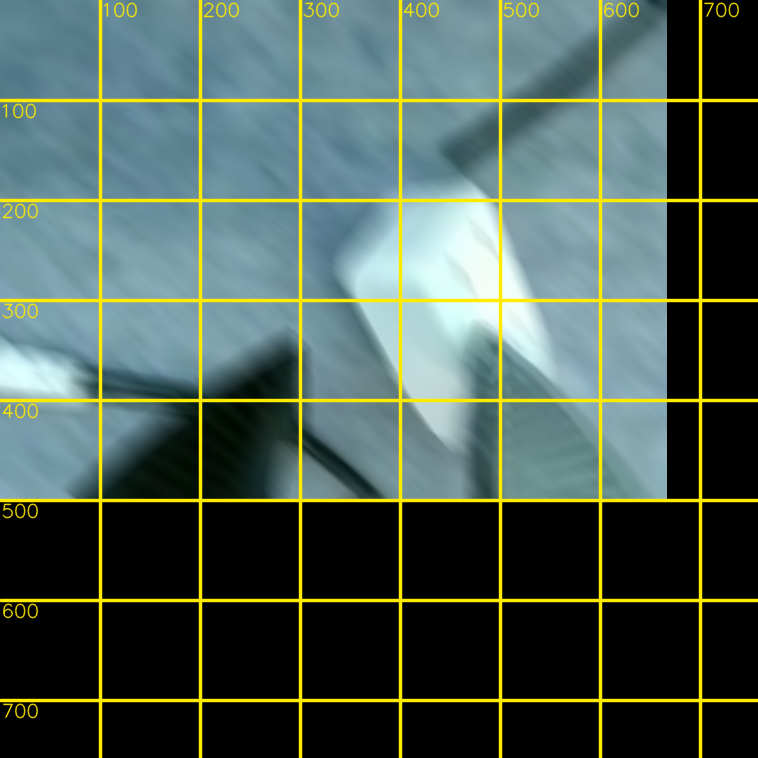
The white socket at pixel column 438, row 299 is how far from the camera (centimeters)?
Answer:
~12.0 cm
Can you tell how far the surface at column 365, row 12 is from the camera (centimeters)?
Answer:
~12.5 cm
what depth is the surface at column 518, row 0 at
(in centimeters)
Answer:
~12.4 cm
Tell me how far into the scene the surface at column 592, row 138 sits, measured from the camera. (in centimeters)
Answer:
~13.6 cm
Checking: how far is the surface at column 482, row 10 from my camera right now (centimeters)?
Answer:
~12.5 cm
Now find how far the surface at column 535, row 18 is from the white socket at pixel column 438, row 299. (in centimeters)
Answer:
~5.4 cm
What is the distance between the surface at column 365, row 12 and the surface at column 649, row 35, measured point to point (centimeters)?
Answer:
~5.3 cm
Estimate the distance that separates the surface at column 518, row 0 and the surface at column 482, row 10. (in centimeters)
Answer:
~0.7 cm
